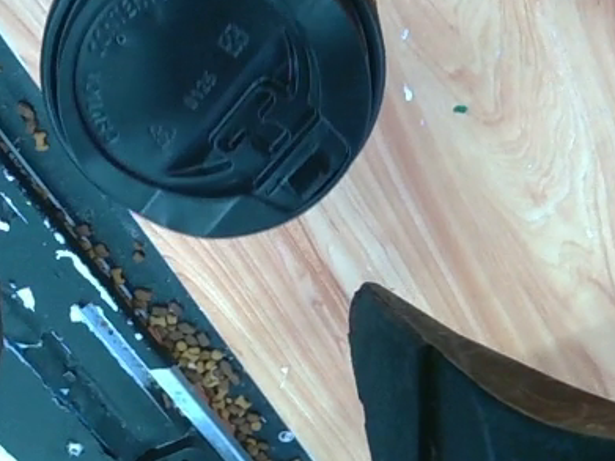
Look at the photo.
Is point 49,362 farther from the camera than point 184,36? Yes or no?
Yes.
Is point 433,384 farther from the camera than point 532,22? Yes or no?
No.
Is point 16,219 farther from the camera than point 154,205? Yes or no?
Yes.
So how far away from us is point 463,381 in this picture (cm)? Number only.
9.1
Measure the straight-line distance from point 184,36 to point 463,381. Give it in cm. Number only.
10.4
Distance from point 16,219 to point 433,384 (cm)? Number only.
26.7
